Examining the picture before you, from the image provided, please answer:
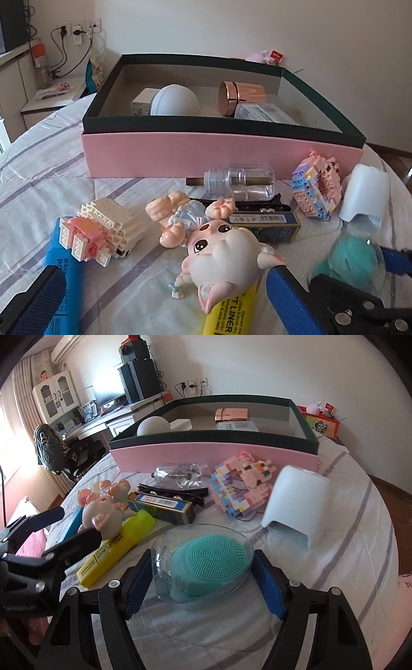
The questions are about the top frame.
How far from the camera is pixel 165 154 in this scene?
0.197 m

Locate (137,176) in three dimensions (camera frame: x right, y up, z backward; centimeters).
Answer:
(-6.0, -0.7, -20.6)

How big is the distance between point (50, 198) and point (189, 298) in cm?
13.8

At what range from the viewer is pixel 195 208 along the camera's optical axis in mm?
139

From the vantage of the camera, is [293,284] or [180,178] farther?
[180,178]

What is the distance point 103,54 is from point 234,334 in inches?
55.79

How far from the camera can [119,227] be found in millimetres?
136

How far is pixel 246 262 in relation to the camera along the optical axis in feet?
0.339

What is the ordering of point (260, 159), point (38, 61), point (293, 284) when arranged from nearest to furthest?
point (293, 284) < point (260, 159) < point (38, 61)

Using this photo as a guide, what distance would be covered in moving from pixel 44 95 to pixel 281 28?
4.575ft

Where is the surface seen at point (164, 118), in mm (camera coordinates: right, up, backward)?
(-31, 38, -182)

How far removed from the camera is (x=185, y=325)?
114 mm

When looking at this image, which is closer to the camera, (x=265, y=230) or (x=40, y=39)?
(x=265, y=230)

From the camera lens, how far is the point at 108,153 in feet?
0.618

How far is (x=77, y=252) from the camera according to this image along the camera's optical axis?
11.6 cm

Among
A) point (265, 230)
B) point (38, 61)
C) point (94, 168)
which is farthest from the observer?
point (38, 61)

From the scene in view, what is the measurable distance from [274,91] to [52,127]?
0.366 metres

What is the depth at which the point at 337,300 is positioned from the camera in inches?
4.38

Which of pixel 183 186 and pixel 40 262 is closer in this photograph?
pixel 40 262

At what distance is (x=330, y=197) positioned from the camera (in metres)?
0.199

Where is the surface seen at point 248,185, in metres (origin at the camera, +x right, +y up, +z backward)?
(0.035, -0.014, -0.198)

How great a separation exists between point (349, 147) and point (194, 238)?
0.651 ft

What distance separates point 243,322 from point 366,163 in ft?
0.966
